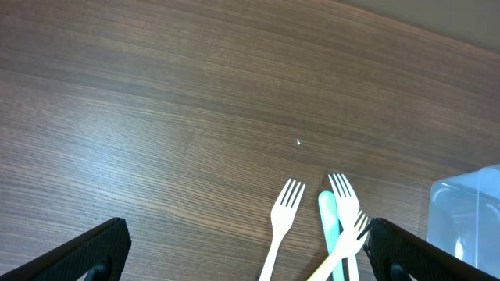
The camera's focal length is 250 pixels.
* **required lateral move for the white fork @ (285, 207):** right
* **gripper approach distance the white fork @ (285, 207):** 156 millimeters
